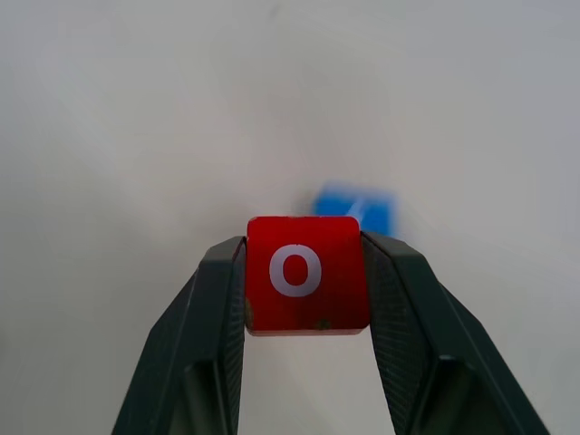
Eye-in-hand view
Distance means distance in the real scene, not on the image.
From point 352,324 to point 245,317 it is 0.028 m.
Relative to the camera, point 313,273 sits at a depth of 0.095 m.
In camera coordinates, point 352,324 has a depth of 0.091 m.
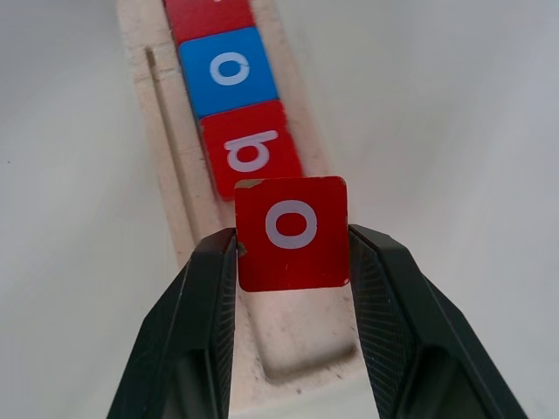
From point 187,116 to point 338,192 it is 0.068 m.
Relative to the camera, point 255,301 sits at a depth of 0.119 m.
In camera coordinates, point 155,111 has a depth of 0.130 m.
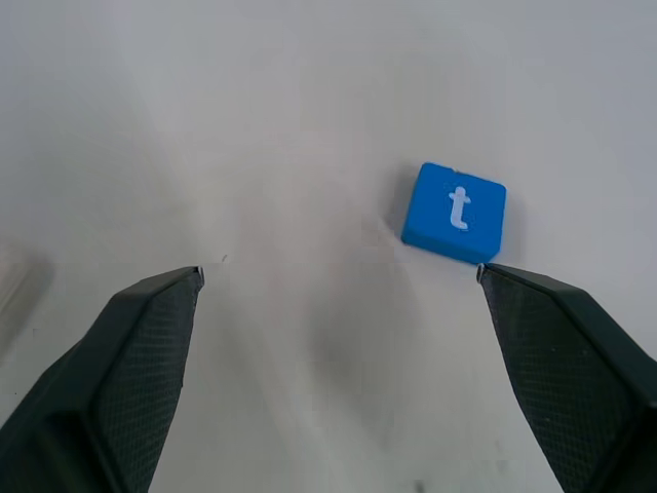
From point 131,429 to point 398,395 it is 0.078 m.
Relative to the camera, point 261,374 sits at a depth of 0.123 m.
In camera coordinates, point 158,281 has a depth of 0.089 m.
